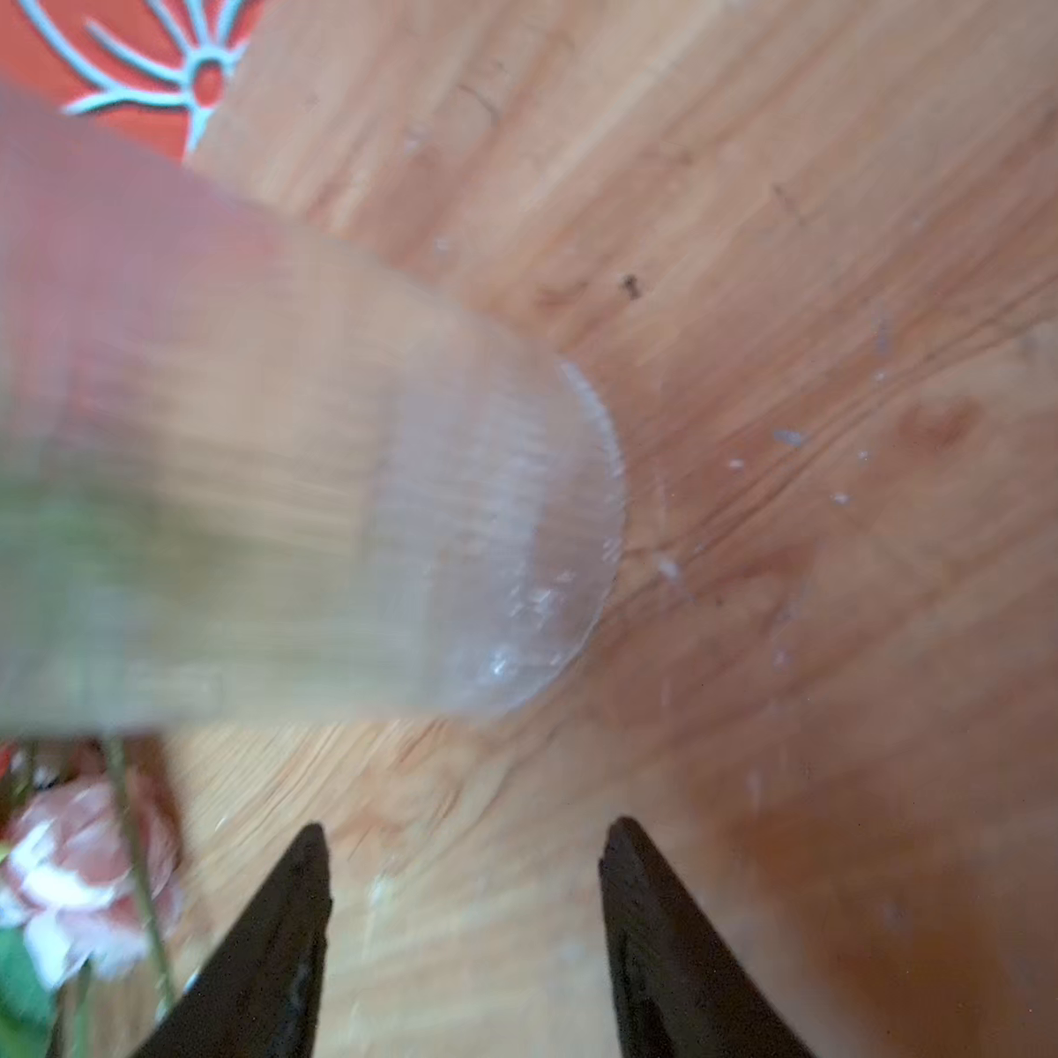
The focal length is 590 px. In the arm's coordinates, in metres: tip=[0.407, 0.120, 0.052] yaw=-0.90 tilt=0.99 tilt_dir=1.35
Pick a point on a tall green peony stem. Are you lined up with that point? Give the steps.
Tall green peony stem: at (152, 923)
Going straight down, the gripper lands at: (592, 807)
Gap right in the picture ≈ -0.170 m
Gap up in the picture ≈ -0.055 m
Picture right, in the arm's axes = (cos(yaw), sin(yaw)) = (cos(-0.90), sin(-0.90)) = (0.622, -0.783)
Picture up, in the arm's axes = (-sin(yaw), cos(yaw)) = (0.783, 0.622)
Move = gap right × picture right + gap up × picture up = -0.170 × (0.622, -0.783) + (-0.055) × (0.783, 0.622) = (-0.149, 0.099) m
New position = tip + move = (0.407, 0.120) + (-0.149, 0.099) = (0.258, 0.219) m
Distance to move = √((-0.149)² + 0.099²) = 0.179 m
Lined up (within 0.02 m)? 0.179 ≥ 0.02, so no
